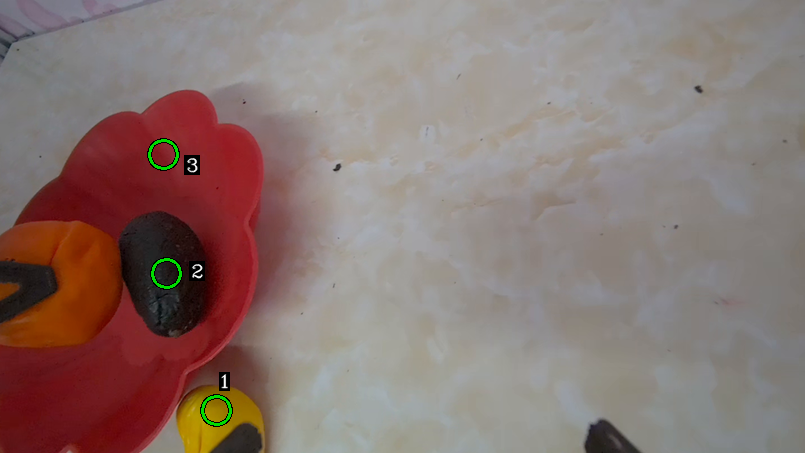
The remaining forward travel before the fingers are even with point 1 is 8.9 centimeters.
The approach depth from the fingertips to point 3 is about 25.3 centimeters.
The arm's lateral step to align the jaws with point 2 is 16.9 centimeters left.
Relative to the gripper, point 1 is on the left.
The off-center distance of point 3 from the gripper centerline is 21.3 centimeters left.
